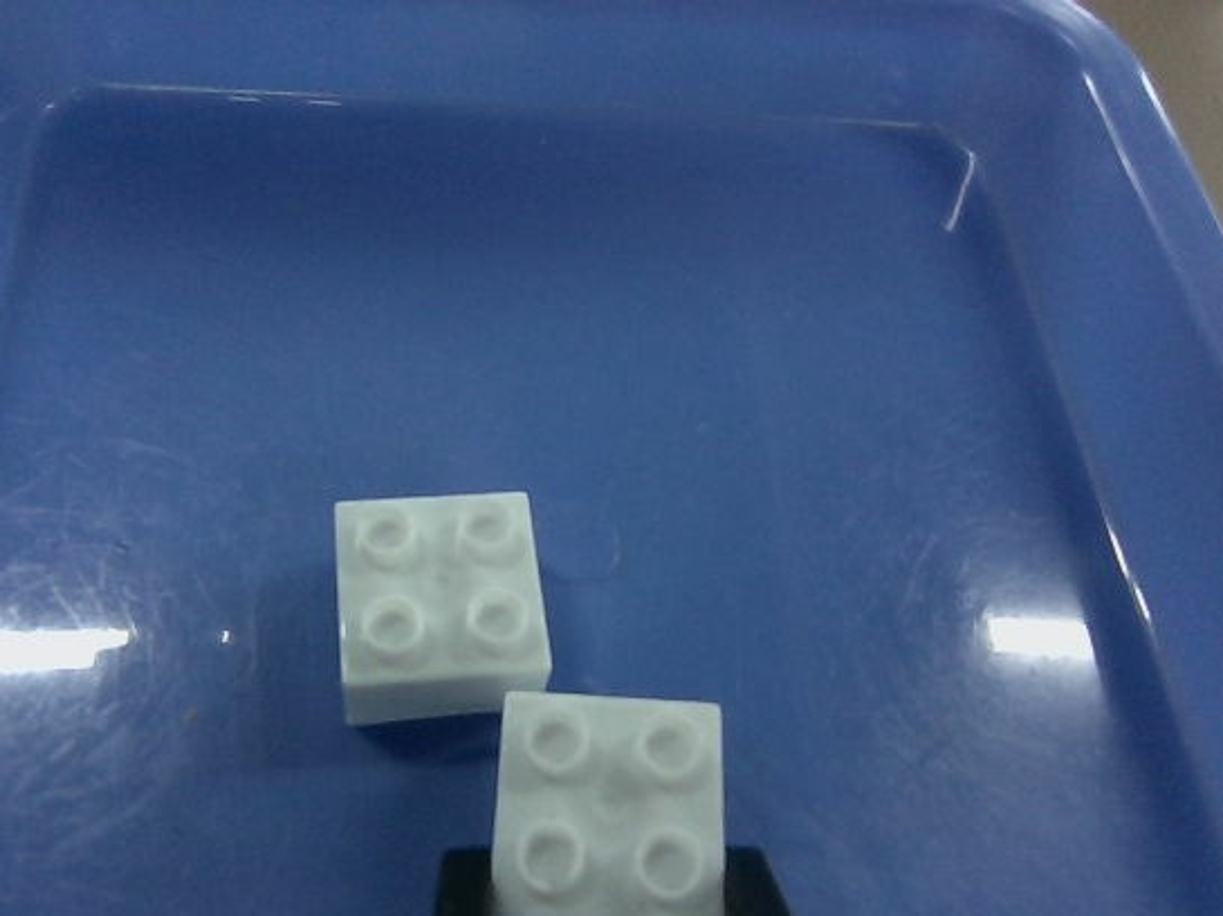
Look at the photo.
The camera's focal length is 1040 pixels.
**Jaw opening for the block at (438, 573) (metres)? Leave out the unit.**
0.031

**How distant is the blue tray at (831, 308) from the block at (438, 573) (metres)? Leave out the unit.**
0.115

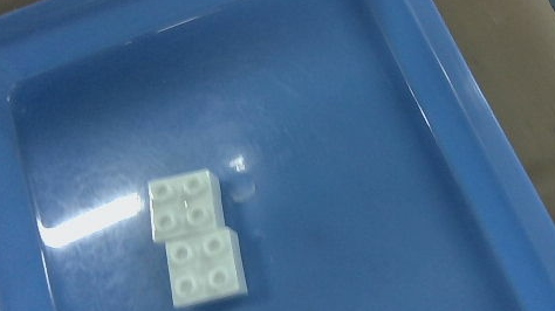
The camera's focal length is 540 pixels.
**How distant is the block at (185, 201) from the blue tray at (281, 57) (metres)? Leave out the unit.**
0.101

